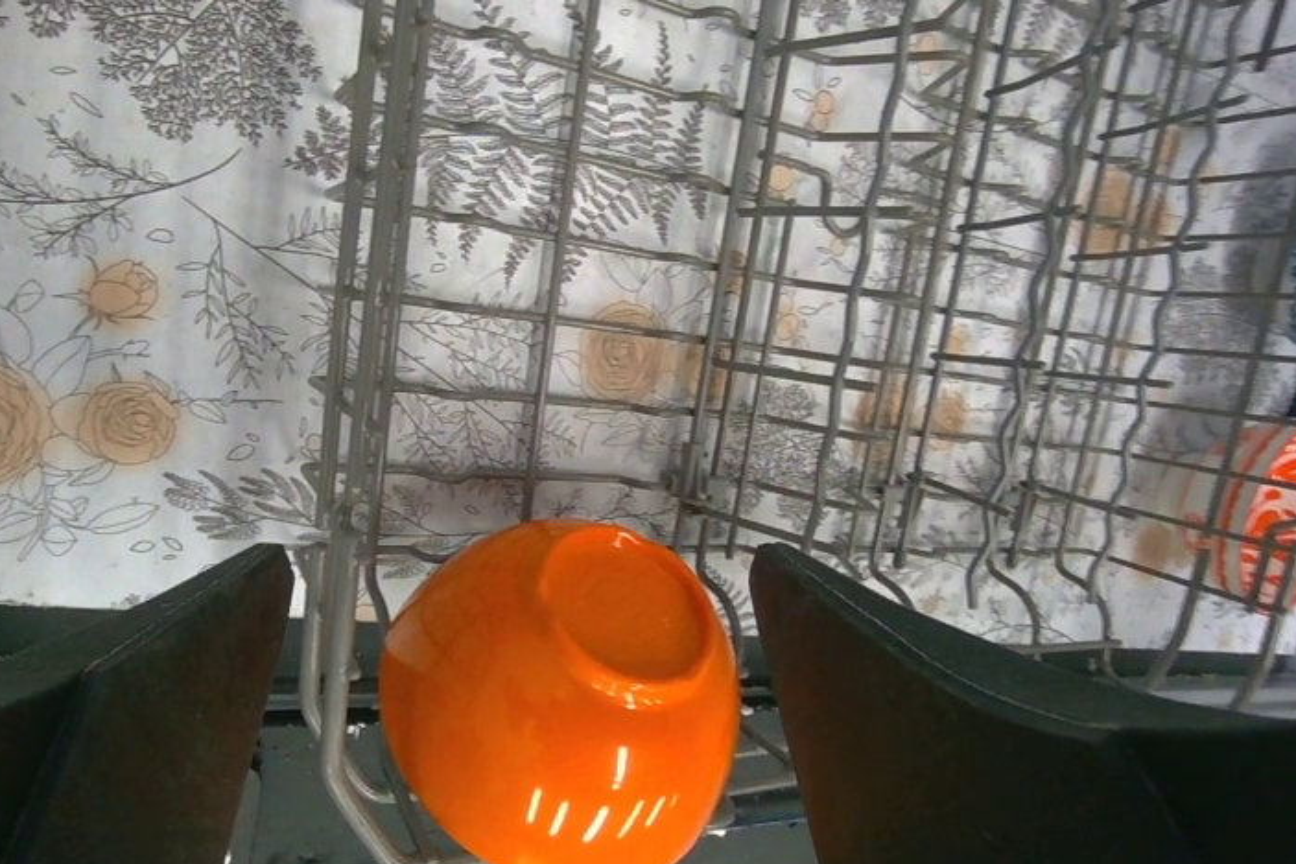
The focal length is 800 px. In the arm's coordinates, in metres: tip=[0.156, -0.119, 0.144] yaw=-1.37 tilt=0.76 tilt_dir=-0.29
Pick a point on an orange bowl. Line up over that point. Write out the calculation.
Orange bowl: at (561, 691)
Going straight down, the gripper lands at: (366, 423)
Gap right in the image ~ 0.026 m
Gap up in the image ~ -0.054 m
Image right, in the arm's axes = (cos(yaw), sin(yaw)) = (cos(-1.37), sin(-1.37)) = (0.199, -0.980)
Image up, in the arm's axes = (-sin(yaw), cos(yaw)) = (0.980, 0.199)
Move = gap right * image right + gap up * image up = 0.026 * (0.199, -0.980) + (-0.054) * (0.980, 0.199) = (-0.048, -0.036) m
New position = tip + move = (0.156, -0.119) + (-0.048, -0.036) = (0.108, -0.155) m
Distance to move = sqrt((-0.048)**2 + (-0.036)**2) = 0.060 m
Lined up already (within 0.02 m)? 0.060 >= 0.02, so no
